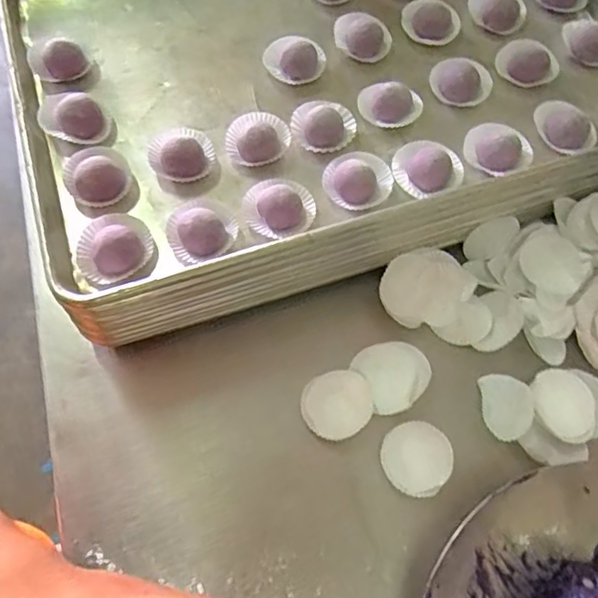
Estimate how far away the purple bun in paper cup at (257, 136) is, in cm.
50.3
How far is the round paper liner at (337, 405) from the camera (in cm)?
49.1
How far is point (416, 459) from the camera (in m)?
0.476
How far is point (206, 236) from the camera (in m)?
0.449
